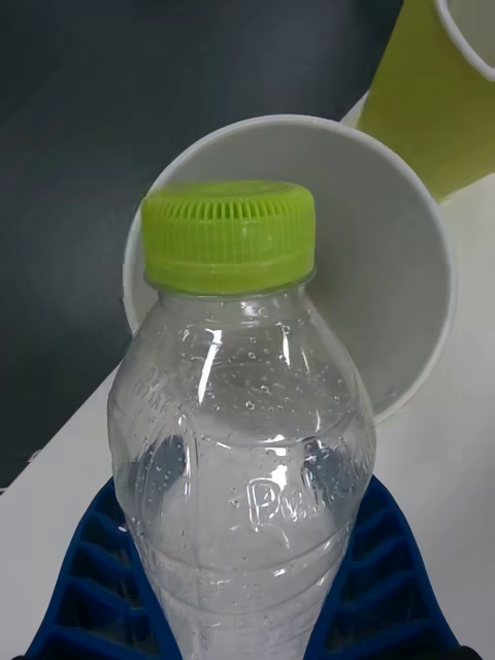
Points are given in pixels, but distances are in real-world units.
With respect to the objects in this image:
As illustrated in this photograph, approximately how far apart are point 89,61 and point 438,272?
529mm

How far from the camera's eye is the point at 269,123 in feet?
0.837

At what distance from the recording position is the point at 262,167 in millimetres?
297

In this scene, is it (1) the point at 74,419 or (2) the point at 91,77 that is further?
(2) the point at 91,77

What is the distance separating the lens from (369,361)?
0.321 meters

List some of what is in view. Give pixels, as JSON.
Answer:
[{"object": "bottle", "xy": [241, 433]}]

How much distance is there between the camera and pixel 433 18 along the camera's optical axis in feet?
0.901

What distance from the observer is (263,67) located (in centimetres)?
51.5

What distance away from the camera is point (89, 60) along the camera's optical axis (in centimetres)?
52.8

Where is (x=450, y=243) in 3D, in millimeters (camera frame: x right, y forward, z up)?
(130, 257, 56)

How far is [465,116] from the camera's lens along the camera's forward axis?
311mm

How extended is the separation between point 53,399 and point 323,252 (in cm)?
35.1

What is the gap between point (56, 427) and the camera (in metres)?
0.468

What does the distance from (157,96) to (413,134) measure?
32.4cm

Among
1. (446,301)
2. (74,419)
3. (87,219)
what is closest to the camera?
(446,301)

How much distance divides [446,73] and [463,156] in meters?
0.091

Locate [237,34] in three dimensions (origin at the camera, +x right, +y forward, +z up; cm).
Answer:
(-1.1, 51.9, 38.5)
